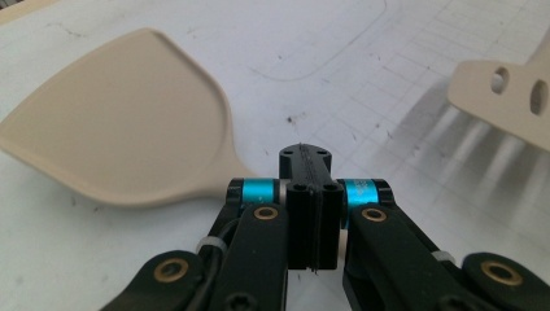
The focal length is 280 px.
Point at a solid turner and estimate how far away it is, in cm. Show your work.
Position in the image: (121, 127)
Opposite edges: (69, 187), (213, 81)
Span in the image = √((213 - 69)² + (187 - 81)²) = 179 px
Actual span ≈ 8.9 cm
Distance from the camera = focal length × actual span / span in the image = 280 × 8.9 / 179 = 13.9 cm
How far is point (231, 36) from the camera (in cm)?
21.8
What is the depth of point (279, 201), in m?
0.074
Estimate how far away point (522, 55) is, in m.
0.200
